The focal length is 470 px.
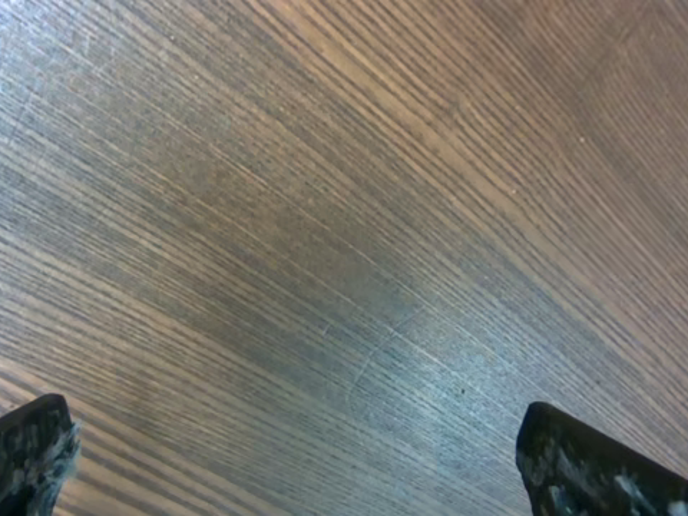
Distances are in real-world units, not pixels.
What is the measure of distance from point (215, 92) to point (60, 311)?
0.08 meters

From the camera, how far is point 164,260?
132 millimetres

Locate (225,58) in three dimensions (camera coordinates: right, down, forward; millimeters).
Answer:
(-33, -56, 127)

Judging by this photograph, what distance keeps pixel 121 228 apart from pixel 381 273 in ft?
0.27

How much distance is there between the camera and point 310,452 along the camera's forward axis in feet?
0.53

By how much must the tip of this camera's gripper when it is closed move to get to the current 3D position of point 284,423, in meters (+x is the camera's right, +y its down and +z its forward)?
(-0.010, 0.022, 0.061)

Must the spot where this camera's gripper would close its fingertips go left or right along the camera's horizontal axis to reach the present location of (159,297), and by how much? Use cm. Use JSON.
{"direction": "left", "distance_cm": 4.5}

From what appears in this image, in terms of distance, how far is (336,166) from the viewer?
0.14 m

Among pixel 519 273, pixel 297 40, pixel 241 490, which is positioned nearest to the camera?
pixel 297 40

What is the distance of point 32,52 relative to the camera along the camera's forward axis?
110mm

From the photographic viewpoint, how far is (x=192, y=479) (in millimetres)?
148

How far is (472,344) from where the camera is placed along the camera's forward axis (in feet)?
0.58

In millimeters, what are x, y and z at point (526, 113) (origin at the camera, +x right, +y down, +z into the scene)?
(62, -49, 166)

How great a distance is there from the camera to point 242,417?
0.15 metres

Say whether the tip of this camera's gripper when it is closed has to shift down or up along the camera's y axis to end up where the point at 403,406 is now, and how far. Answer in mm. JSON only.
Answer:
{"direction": "down", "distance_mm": 20}

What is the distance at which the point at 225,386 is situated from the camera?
0.15 metres

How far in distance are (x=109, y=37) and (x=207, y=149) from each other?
0.04 metres

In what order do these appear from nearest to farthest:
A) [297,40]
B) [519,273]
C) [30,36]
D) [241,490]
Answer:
[30,36] < [297,40] < [241,490] < [519,273]

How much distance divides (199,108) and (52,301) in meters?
0.07

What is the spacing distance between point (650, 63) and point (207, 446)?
8.18 inches

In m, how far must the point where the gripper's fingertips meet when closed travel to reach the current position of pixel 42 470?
0.05

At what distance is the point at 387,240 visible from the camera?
6.15 inches

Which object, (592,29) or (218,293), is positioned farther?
(592,29)

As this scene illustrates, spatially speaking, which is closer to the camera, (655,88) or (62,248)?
(62,248)

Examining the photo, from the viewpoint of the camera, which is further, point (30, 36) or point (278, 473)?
point (278, 473)

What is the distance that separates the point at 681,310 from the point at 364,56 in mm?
177

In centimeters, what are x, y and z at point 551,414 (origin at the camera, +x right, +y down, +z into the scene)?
(3.8, 2.9, 9.0)
